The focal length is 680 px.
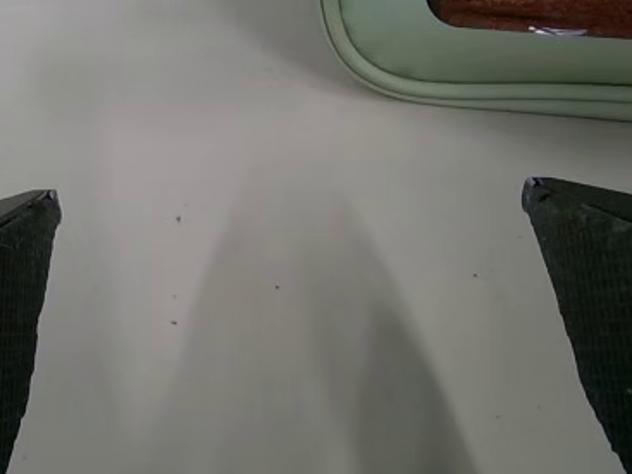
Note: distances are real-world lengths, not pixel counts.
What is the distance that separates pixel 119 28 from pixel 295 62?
0.182 feet

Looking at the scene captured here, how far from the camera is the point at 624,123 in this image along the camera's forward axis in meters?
0.181

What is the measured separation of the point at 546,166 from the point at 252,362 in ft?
0.290

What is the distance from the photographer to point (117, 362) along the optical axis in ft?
0.413

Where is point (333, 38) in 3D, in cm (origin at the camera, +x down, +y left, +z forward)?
(-5.1, -0.5, 17.3)

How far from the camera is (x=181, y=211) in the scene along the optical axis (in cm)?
15.2

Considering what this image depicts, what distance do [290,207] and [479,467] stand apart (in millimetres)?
66

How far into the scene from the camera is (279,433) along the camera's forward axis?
0.394ft

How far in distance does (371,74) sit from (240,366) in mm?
87

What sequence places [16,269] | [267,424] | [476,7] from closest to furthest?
[16,269] → [267,424] → [476,7]

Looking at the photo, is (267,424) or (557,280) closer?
(557,280)

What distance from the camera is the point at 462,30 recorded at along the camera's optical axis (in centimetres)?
16.3

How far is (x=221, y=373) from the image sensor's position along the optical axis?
0.127m

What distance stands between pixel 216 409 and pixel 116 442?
1.8 cm

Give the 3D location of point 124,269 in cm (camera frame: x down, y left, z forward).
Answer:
(0.7, 4.0, 14.0)

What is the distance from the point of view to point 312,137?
0.560ft

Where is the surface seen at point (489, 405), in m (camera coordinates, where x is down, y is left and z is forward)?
(0.029, -0.030, 0.126)

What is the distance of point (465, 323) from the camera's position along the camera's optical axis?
0.450 feet

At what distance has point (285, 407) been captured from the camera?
0.404 ft

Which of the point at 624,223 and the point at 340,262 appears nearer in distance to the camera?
the point at 624,223

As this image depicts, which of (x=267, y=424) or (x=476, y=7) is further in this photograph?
(x=476, y=7)

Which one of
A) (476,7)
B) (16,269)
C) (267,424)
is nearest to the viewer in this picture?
(16,269)

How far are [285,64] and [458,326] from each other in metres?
0.092
